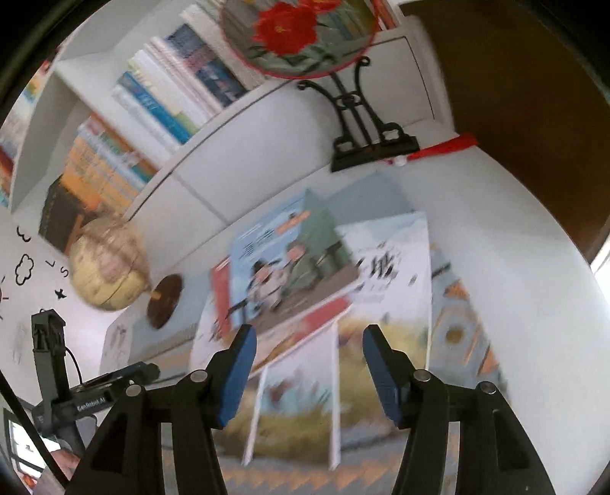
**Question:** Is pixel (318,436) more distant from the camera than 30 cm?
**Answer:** Nope

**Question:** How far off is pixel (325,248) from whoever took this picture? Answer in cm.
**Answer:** 27.3 cm

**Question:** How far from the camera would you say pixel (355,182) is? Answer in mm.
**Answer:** 337 mm

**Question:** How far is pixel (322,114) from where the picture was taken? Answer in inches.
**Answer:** 13.1 in

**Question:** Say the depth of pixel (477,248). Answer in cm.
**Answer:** 19.5 cm

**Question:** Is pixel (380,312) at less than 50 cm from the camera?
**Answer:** Yep

